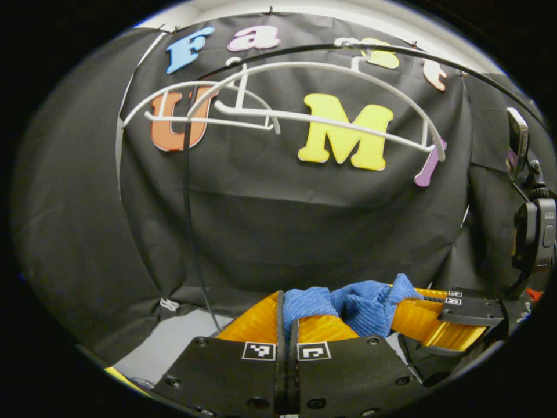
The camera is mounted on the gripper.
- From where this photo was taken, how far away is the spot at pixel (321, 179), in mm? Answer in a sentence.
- The spot at pixel (321, 179) has a depth from the camera of 615 millimetres.
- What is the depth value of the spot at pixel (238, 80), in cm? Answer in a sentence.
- The estimated depth of the spot at pixel (238, 80) from the camera is 52.2 centimetres.
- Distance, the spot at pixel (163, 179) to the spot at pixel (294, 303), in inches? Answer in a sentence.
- The direct distance between the spot at pixel (163, 179) and the spot at pixel (294, 303) works out to 29.2 inches.
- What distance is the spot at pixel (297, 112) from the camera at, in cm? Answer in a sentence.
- The spot at pixel (297, 112) lies at roughly 56.5 centimetres from the camera.
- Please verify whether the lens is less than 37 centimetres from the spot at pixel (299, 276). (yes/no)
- no
